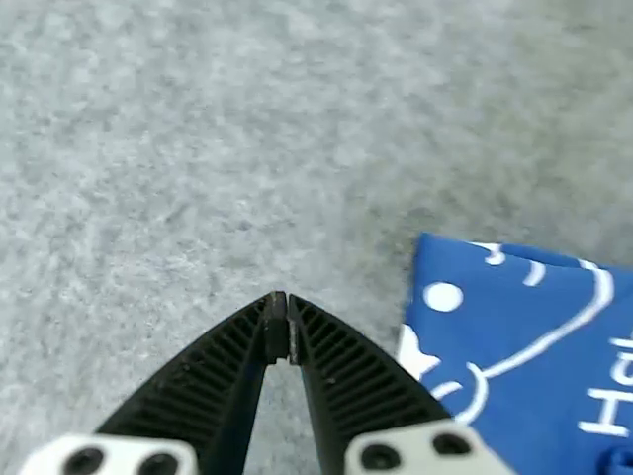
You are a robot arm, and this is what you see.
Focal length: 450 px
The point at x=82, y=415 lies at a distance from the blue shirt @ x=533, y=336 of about 16.7 centimetres.
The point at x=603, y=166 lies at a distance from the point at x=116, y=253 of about 17.3 centimetres.
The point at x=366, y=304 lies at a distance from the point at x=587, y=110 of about 10.1 centimetres.
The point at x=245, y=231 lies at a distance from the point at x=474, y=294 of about 8.1 centimetres.
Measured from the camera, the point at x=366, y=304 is 16.8 centimetres away.
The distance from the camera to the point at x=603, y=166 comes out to 16.0 centimetres.
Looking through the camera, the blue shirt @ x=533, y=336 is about 15.5 centimetres away.
